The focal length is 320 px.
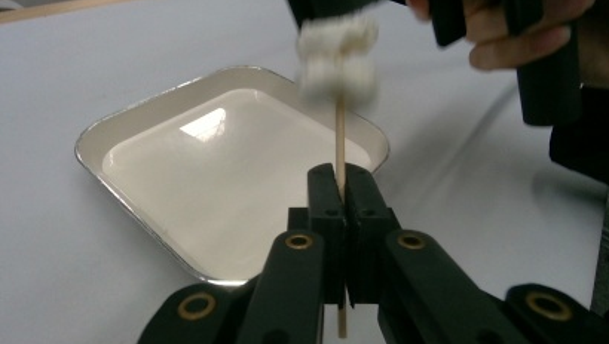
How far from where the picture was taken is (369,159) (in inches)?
8.75

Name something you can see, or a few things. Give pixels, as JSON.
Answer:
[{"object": "wooden skewer", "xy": [340, 134]}]

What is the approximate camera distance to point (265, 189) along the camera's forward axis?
0.196m

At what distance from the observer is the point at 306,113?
25.0 centimetres

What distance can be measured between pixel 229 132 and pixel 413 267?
190mm

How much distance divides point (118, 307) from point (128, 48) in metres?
0.256

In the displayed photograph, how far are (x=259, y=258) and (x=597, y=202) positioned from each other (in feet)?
0.756

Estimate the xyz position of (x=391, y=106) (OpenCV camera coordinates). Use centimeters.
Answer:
(7.5, -5.7, 27.9)

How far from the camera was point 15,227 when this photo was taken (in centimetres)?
16.3

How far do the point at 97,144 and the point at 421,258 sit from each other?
20.2 cm

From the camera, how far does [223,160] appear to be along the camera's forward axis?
20.9 cm

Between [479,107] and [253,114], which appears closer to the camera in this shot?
[253,114]

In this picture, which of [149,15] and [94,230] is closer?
[94,230]

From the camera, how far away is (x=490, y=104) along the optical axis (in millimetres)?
297

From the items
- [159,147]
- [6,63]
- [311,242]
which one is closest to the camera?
[311,242]

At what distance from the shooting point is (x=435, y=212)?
0.199 meters

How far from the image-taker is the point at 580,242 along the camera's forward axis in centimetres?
19.2

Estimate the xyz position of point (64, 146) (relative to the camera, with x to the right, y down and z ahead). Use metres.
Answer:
(-0.155, -0.017, 0.206)
